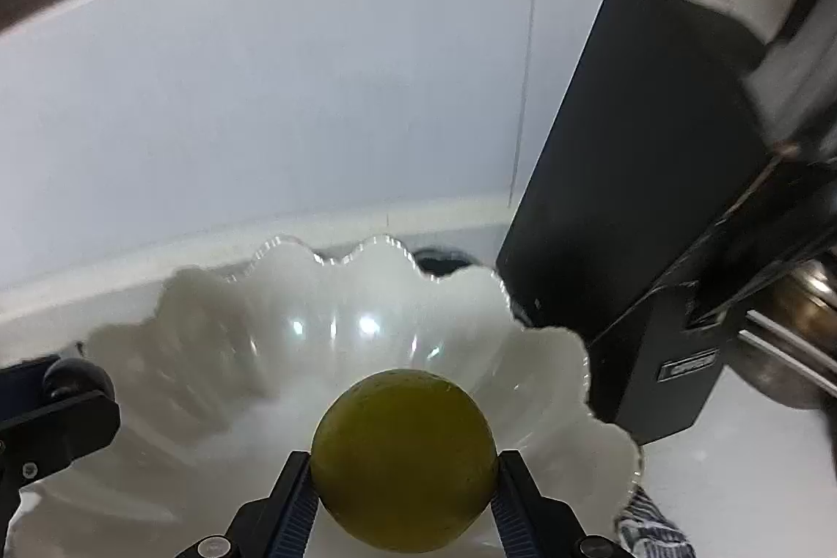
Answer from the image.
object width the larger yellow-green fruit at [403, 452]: 44 mm
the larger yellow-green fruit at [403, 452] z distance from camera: 98 mm
